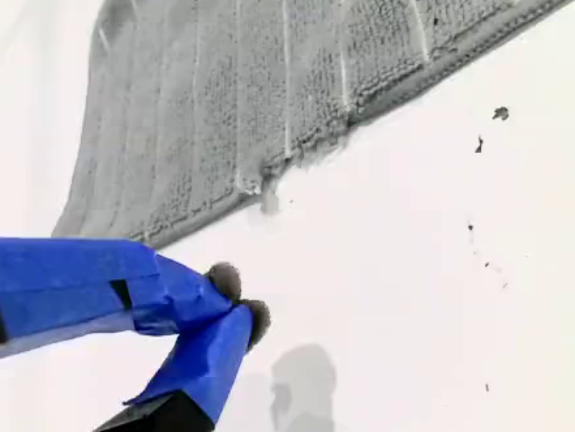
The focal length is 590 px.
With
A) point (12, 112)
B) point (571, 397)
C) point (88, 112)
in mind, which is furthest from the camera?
point (12, 112)

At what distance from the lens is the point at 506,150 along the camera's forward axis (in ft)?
0.461

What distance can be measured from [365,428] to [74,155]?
0.249m

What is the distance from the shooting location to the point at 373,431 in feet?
0.448

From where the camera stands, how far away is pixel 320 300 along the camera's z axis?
0.535 ft

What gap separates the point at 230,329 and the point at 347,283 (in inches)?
1.68

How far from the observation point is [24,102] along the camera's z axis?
443 millimetres

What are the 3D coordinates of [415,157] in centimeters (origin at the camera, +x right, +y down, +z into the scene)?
(3.4, -1.6, 15.9)

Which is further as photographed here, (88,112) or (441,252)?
(88,112)

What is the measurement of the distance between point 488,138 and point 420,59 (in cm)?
3.4

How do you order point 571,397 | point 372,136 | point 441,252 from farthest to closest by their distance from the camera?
point 372,136 → point 441,252 → point 571,397

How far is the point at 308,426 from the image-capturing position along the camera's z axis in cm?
15.0

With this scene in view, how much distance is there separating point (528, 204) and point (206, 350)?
0.077 metres

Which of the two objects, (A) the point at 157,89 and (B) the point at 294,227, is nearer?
(B) the point at 294,227

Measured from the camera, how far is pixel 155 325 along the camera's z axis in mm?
117

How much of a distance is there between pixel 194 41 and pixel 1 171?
228 millimetres

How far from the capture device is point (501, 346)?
12.4cm

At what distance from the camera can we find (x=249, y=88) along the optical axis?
222 mm

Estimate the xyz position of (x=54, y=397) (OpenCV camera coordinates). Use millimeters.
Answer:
(-97, 76, 243)

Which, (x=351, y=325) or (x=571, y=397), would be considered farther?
(x=351, y=325)

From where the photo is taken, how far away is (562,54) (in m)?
0.140

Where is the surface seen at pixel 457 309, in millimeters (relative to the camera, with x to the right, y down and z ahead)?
(39, 22, 134)

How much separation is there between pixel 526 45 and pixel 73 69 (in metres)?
0.310
